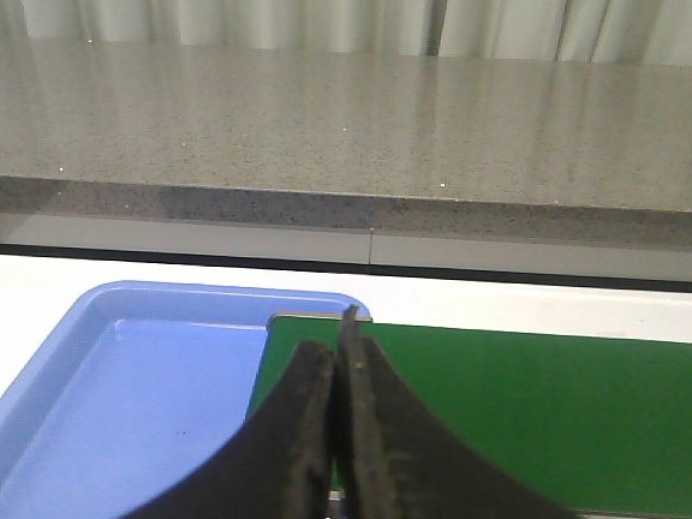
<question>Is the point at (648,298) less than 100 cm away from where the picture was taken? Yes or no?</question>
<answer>Yes</answer>
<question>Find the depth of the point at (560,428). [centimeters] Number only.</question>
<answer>37.0</answer>
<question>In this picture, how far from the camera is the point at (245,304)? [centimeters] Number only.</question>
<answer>53.7</answer>
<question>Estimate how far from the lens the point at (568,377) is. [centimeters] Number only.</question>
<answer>40.8</answer>
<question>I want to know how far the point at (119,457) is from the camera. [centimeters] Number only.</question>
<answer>41.6</answer>
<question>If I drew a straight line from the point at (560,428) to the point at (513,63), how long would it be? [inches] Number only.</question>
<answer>33.2</answer>
